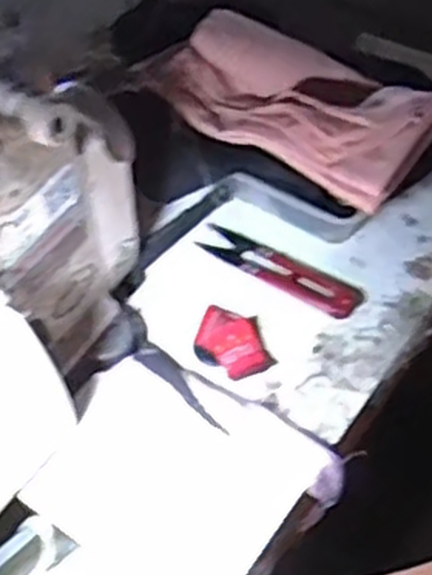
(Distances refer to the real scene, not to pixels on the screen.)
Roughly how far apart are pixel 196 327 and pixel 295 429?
8.3 centimetres

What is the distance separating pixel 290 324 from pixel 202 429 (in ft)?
0.275

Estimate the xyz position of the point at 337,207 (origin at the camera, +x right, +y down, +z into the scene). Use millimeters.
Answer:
(69, -46, 507)

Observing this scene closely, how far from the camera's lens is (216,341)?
0.495 meters

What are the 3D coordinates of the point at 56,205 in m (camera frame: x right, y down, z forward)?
(-0.074, -0.038, 0.415)

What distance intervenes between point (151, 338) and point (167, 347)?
11 millimetres

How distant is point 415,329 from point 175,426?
5.79 inches

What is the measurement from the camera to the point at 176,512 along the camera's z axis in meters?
0.444

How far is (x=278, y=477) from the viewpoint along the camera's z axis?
44.9 centimetres

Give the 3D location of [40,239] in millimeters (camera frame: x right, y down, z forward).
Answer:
(-82, -22, 417)

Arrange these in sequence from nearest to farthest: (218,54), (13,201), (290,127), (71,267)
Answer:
1. (13,201)
2. (71,267)
3. (290,127)
4. (218,54)

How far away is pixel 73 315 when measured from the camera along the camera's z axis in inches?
18.87

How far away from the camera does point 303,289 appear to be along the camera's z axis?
51.6cm

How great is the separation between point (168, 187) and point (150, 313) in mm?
81

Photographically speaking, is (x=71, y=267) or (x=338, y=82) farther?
(x=338, y=82)

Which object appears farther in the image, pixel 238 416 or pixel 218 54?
pixel 218 54

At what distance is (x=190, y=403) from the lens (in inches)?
18.51

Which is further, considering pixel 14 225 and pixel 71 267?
pixel 71 267

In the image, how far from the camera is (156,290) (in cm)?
51.8

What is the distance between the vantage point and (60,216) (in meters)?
0.420

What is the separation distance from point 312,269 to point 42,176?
0.194 metres

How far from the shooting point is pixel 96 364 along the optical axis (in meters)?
0.489

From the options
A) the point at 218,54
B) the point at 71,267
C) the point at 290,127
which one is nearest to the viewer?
the point at 71,267
